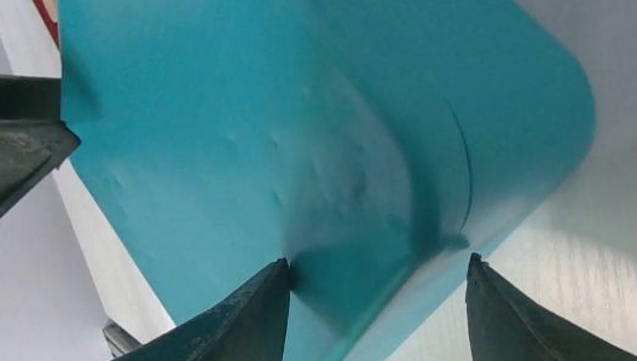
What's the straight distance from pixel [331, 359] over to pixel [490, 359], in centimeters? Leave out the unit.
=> 4.7
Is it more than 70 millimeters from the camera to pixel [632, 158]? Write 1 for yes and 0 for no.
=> 1
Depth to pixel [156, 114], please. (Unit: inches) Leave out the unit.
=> 7.2
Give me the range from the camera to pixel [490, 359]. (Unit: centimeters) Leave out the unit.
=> 11.2
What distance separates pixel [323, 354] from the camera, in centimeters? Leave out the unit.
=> 14.3
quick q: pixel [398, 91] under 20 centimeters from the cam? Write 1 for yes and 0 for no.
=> 1
